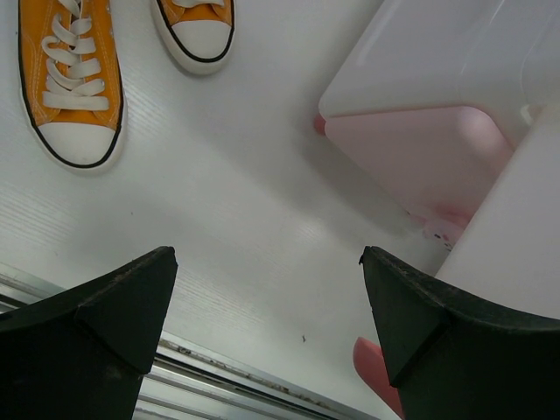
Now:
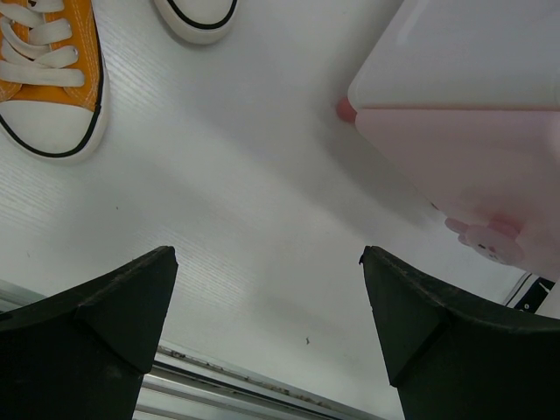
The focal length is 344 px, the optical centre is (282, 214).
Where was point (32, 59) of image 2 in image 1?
[70, 90]
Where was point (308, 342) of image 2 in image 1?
[304, 340]
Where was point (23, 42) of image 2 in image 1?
[63, 77]
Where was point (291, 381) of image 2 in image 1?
[290, 378]
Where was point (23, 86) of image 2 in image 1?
[61, 110]
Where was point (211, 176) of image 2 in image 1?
[212, 185]
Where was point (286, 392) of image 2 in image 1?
[286, 390]
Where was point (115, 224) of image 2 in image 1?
[130, 228]
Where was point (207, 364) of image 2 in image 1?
[211, 361]
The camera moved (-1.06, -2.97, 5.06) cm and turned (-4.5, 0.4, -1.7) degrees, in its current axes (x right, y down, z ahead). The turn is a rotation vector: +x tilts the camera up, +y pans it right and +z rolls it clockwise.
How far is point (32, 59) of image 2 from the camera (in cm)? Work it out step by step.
Same point in image 1: (70, 90)
Lens distortion: small
With the camera's turn undone = (70, 90) rotated by (4.5, -0.4, 1.7) degrees = (64, 51)
Disparity in x = 64 - 32 = 32 px
Pixels from centre = 64 - 282 = -218 px
Depth = (focal length * move right - pixels from centre * move ahead) / disparity = (344 * (-1.06) - (-218) * 5.06) / 32 = (-364.64 - (-1103.08)) / 32 = 738.44 / 32 = 23.1 cm
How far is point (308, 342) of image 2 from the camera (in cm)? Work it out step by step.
Same point in image 1: (304, 340)
Lens distortion: small
With the camera's turn undone = (304, 340) rotated by (4.5, -0.4, 1.7) degrees = (298, 311)
Disparity in y = 311 - 342 = -31 px
Pixels from centre = 311 - 214 = 97 px
Depth = (focal length * move down - pixels from centre * move ahead) / disparity = (344 * (-2.97) - 97 * 5.06) / (-31) = (-1021.68 - 490.82) / (-31) = -1512.5 / (-31) = 48.8 cm
